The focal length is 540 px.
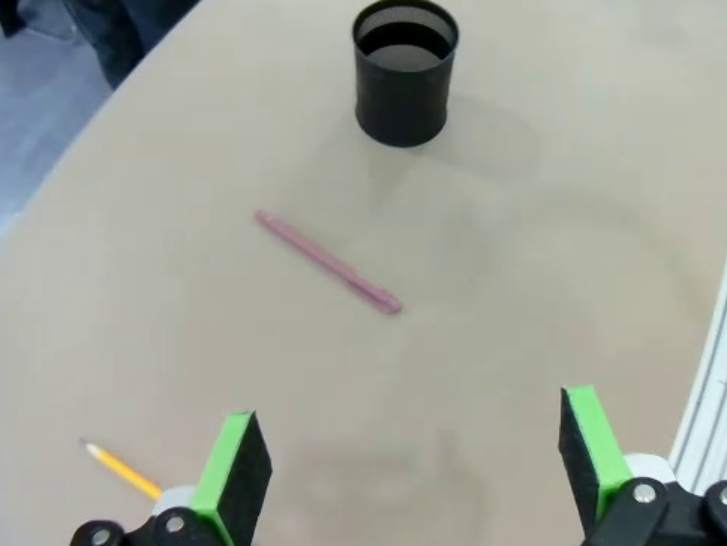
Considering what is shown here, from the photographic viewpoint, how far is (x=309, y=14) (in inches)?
20.72

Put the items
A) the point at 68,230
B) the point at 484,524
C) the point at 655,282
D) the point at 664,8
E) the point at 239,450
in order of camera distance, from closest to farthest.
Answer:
the point at 239,450 → the point at 484,524 → the point at 655,282 → the point at 68,230 → the point at 664,8

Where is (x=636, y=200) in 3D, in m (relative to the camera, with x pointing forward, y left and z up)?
(0.439, -0.242, 0.064)

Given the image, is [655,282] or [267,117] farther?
[267,117]

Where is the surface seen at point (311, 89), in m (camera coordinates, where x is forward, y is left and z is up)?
(0.490, 0.051, 0.171)

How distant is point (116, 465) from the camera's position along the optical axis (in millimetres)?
369

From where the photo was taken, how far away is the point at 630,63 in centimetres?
49.5

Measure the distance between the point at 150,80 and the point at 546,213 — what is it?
40.5 cm

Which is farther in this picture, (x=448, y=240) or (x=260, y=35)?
(x=260, y=35)

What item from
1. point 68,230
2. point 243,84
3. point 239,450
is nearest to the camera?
point 239,450

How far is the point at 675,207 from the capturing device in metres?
0.435

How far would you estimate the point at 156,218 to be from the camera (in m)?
0.447

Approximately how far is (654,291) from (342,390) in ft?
0.874

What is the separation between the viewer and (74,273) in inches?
17.01

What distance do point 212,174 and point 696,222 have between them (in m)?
0.438

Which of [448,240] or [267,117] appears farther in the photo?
[267,117]

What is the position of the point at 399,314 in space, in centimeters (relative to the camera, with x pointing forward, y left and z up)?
(41.1, -2.7, -3.1)

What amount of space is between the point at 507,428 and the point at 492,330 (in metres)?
0.075

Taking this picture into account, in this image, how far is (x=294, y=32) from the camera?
51.7cm

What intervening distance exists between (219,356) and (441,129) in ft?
0.884

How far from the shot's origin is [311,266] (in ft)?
1.402

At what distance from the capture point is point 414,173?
454mm

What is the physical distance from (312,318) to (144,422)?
155 mm
